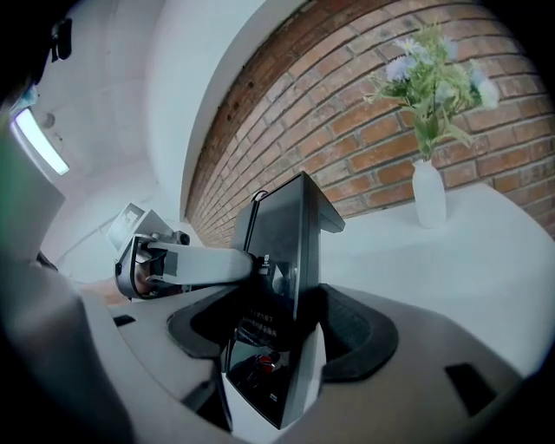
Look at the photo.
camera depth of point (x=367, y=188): 34.3 centimetres.
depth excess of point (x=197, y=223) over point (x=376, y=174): 151.1 centimetres.
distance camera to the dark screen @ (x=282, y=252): 10.7 centimetres.
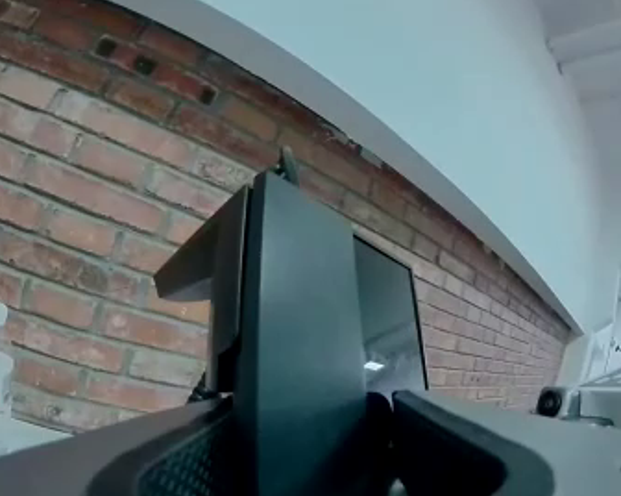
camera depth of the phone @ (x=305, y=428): 8.4 centimetres.
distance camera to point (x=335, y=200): 58.8 centimetres.
